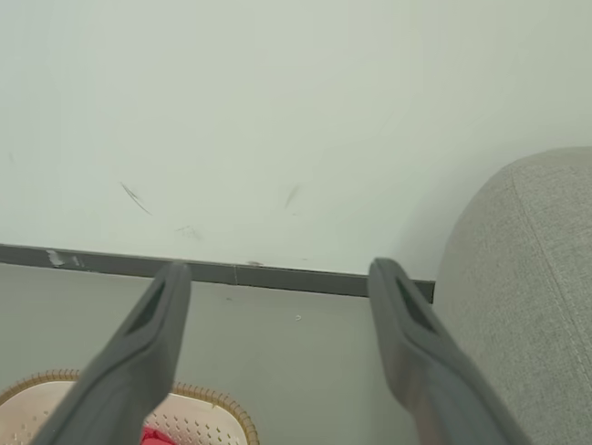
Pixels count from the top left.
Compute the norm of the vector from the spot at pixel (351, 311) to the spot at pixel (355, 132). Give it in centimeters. About 28.7 cm apart.
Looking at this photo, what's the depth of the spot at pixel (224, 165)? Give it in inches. Maybe 24.8 in.
